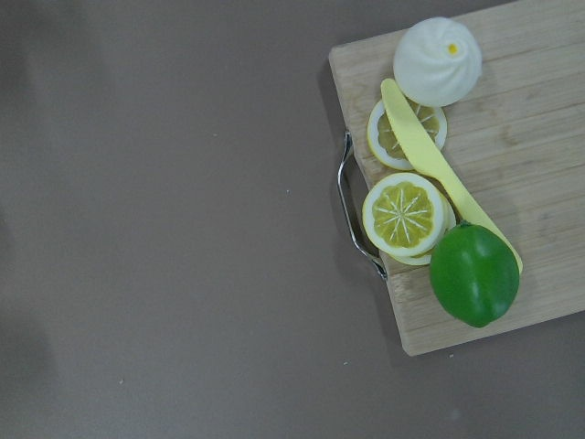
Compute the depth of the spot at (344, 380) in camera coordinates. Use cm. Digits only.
33.3

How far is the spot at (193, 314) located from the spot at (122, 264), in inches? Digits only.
2.6

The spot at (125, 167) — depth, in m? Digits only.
0.322

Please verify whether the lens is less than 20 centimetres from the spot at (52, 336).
Nope

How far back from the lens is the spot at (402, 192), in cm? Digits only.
29.7

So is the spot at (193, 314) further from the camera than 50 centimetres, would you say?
Nope

